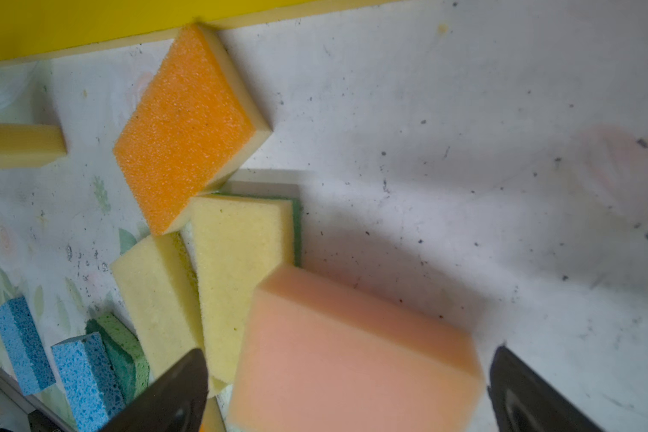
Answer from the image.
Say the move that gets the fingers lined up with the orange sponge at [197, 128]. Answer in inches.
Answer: 3.3 inches to the left, then 1.9 inches up
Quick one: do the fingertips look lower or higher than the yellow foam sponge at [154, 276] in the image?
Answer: Lower
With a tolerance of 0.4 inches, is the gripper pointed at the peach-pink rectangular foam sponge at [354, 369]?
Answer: No
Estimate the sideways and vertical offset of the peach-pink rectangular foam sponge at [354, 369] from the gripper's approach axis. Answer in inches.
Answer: 0.2 inches to the right, then 1.1 inches down
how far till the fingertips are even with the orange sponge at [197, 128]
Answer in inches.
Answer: About 4.2 inches
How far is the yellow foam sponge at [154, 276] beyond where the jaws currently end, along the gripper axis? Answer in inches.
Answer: About 4.1 inches
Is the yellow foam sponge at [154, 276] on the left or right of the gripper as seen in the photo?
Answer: Left
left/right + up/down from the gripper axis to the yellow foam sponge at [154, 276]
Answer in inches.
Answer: 5.5 inches to the left, then 2.1 inches down
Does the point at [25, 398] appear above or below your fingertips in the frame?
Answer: Below
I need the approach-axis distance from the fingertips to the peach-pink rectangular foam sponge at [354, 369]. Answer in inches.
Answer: About 0.7 inches
